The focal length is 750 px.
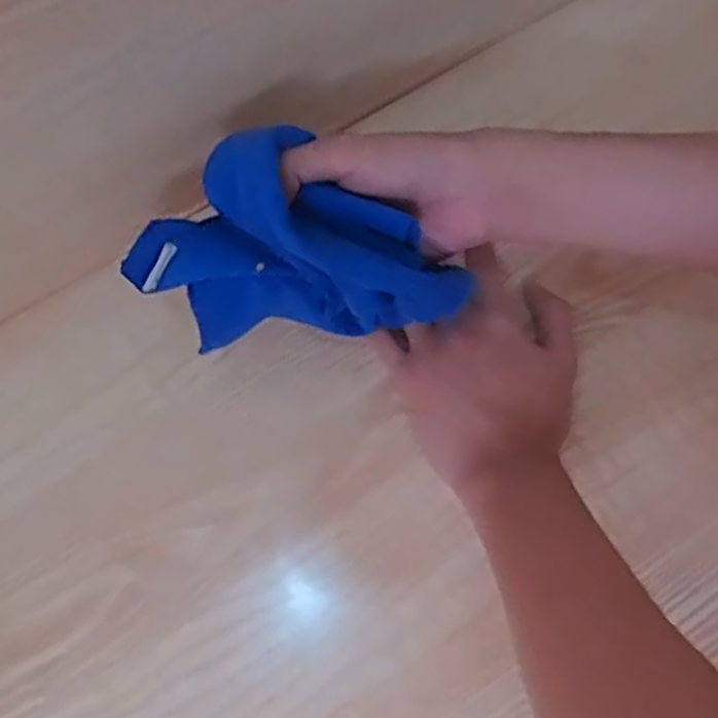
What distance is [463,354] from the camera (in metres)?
0.408

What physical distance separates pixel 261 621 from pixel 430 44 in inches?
13.49

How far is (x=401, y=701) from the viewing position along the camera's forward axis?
1.279 ft

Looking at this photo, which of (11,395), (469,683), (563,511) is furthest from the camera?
(11,395)

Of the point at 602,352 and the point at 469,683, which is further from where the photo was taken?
the point at 602,352

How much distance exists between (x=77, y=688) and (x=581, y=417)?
31.2 cm

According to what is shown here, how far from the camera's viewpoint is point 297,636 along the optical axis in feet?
1.312

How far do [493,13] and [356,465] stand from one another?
281mm

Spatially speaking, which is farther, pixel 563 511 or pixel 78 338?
pixel 78 338

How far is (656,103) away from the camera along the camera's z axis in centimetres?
49.9

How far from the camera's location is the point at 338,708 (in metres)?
0.390

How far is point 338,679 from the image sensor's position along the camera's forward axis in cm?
39.4

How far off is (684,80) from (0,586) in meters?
0.524

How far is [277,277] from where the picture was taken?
36.6cm

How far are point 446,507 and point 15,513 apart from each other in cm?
23.9

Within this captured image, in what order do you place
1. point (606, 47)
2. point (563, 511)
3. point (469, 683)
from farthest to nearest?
point (606, 47)
point (469, 683)
point (563, 511)

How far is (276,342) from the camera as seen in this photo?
432 millimetres

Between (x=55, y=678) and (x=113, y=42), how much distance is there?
12.37 inches

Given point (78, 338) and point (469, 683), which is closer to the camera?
point (469, 683)

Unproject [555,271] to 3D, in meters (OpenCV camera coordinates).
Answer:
(0.120, -0.054, 0.455)

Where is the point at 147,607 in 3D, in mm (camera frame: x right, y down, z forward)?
(-114, 133, 402)

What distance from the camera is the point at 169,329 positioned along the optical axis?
43.8 cm

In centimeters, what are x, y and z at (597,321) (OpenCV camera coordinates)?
(14.2, -2.2, 44.8)
